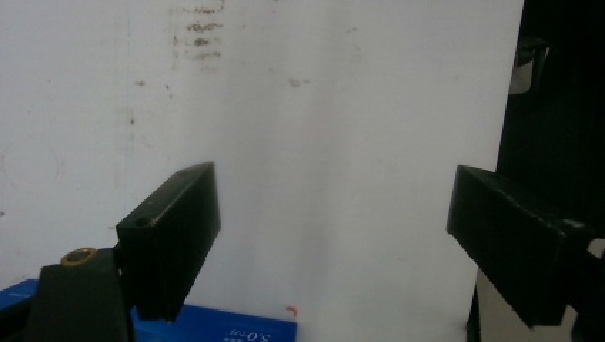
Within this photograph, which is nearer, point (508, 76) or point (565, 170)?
point (508, 76)

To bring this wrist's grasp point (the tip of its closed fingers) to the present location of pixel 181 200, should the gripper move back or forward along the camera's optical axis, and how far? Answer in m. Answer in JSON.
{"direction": "back", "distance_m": 0.034}

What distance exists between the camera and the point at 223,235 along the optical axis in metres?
0.258

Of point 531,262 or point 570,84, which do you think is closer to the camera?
point 531,262

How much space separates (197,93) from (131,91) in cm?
5.5

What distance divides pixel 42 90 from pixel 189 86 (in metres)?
0.127

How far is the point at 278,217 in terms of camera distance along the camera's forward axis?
0.253m

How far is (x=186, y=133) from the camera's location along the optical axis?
0.824 ft

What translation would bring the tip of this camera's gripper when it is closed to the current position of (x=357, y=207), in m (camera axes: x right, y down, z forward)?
(0.034, 0.021, 0.134)

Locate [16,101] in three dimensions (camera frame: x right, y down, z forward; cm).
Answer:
(-24.1, -5.9, 25.9)

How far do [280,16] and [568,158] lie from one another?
1.113ft

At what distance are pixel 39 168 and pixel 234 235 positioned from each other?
0.179 meters

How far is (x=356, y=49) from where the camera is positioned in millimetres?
236

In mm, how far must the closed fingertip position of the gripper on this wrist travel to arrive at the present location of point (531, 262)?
62

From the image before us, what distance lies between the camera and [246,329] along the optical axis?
24.6 cm

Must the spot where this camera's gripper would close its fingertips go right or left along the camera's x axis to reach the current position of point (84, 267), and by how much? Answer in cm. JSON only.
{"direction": "left", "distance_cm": 5.3}

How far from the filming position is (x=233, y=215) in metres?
0.255

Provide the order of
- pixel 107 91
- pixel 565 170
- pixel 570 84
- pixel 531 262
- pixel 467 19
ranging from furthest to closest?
pixel 570 84, pixel 565 170, pixel 107 91, pixel 467 19, pixel 531 262

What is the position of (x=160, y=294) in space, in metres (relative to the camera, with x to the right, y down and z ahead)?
(-0.032, 0.028, 0.070)

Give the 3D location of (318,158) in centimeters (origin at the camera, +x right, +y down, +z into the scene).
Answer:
(1.3, -1.0, 24.6)

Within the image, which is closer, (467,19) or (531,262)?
(531,262)

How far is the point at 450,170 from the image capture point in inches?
9.47

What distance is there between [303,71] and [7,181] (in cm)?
27.1

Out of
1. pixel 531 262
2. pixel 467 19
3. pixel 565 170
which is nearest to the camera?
pixel 531 262

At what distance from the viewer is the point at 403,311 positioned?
254 mm

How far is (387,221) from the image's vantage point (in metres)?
0.247

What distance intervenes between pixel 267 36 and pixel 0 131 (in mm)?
242
